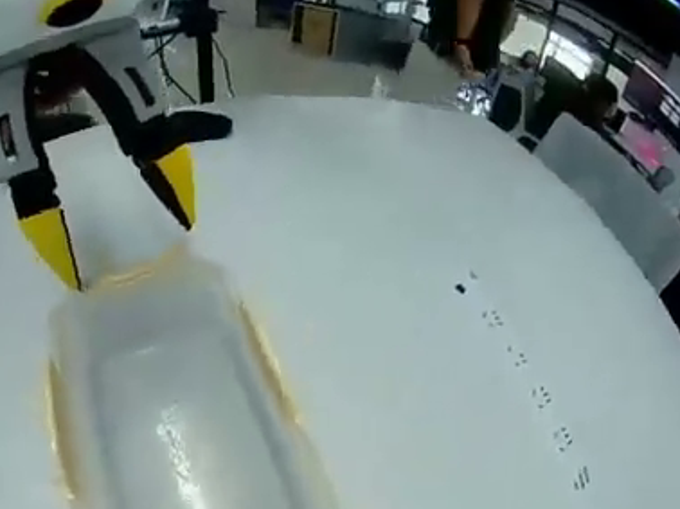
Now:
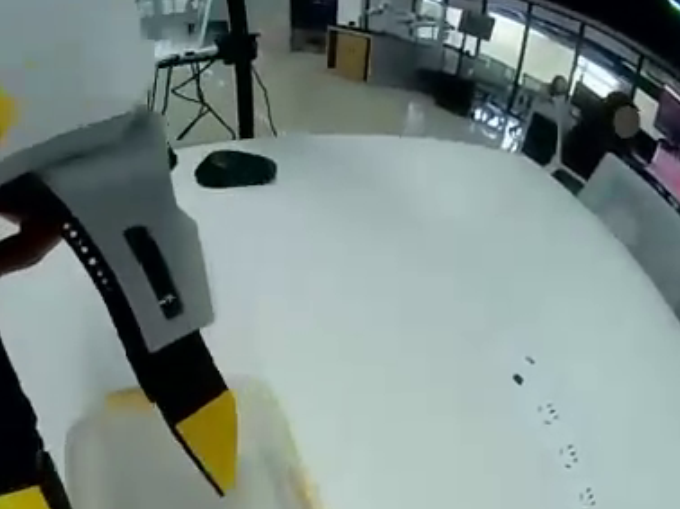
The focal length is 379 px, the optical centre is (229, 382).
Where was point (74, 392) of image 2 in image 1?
[59, 312]
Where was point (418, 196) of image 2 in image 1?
[373, 144]
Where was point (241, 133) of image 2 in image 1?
[202, 100]
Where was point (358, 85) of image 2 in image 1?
[323, 59]
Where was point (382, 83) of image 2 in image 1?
[347, 57]
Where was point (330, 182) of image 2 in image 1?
[289, 133]
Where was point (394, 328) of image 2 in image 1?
[351, 245]
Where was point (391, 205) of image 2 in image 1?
[347, 151]
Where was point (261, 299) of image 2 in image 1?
[228, 225]
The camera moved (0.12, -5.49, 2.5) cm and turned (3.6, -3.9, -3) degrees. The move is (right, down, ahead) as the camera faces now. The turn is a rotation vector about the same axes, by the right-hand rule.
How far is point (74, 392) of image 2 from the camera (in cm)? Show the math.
In image 1: (59, 312)
Lens distortion: too large to triangulate
Depth ~ 27.9 cm
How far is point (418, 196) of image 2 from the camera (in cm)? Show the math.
In image 1: (373, 144)
Lens distortion: too large to triangulate
Depth ~ 41.7 cm
